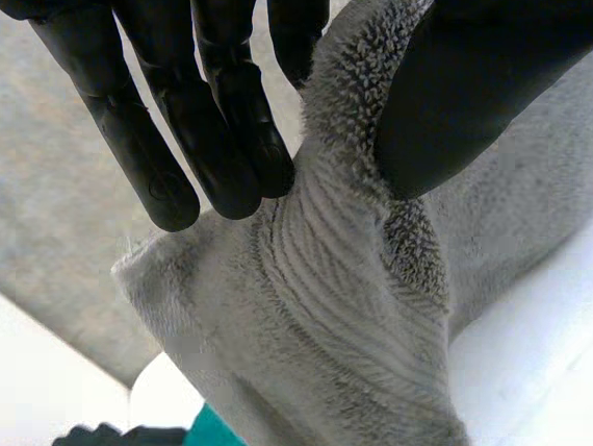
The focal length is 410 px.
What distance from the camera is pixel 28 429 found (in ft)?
1.68

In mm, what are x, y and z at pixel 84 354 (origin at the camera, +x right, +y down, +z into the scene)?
(-374, 233, 704)

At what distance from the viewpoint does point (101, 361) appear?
2.352 feet

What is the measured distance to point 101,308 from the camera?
2.286ft

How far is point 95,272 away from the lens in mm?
680

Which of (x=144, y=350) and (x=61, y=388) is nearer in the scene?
(x=61, y=388)

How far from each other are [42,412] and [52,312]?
0.574ft

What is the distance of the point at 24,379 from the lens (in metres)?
0.56

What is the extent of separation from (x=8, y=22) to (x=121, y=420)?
0.62 m

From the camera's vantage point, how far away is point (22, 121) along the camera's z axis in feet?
1.95

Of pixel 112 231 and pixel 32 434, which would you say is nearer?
pixel 32 434

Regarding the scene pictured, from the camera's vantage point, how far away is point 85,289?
680mm

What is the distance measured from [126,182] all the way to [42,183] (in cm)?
12.4

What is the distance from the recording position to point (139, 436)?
438 mm

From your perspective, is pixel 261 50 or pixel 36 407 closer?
pixel 36 407

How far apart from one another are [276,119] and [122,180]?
290 mm

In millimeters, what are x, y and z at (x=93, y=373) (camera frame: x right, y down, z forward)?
(-352, 260, 690)

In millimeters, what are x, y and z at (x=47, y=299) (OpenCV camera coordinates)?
(-414, 127, 661)

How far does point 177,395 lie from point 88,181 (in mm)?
371

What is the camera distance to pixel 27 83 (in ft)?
1.92

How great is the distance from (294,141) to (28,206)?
18.13 inches
